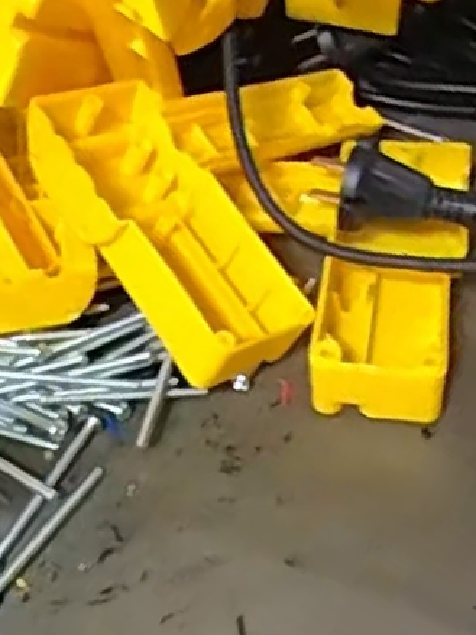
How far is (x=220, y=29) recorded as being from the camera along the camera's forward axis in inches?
13.27

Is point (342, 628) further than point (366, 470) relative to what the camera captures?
No

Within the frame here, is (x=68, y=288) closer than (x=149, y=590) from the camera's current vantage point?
No

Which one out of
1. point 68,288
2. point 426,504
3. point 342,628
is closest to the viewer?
point 342,628

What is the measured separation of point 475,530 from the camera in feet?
0.982

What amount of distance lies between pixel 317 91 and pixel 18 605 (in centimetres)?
23.7

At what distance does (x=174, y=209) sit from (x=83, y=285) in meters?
0.044

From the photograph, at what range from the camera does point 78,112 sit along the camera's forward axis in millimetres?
346

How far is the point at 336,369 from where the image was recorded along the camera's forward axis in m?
0.312

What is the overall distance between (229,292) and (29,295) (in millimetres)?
70

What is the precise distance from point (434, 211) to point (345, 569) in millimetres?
129

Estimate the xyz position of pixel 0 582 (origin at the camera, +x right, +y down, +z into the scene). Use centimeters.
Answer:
(-7.1, 7.9, 28.7)

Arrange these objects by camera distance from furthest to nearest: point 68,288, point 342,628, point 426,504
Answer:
point 68,288 > point 426,504 > point 342,628

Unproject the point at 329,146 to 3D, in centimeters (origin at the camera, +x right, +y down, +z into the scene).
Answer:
(3.6, -6.8, 39.3)

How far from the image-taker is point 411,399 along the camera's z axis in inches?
12.36

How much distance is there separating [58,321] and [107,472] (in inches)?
2.34

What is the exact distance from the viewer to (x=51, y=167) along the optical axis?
1.101 feet

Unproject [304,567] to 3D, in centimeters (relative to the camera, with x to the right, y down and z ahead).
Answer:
(2.0, 7.4, 29.1)

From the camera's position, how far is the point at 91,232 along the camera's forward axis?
33.1cm

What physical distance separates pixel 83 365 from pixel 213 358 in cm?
5.3

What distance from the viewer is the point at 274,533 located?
0.982ft

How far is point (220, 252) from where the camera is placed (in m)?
0.350
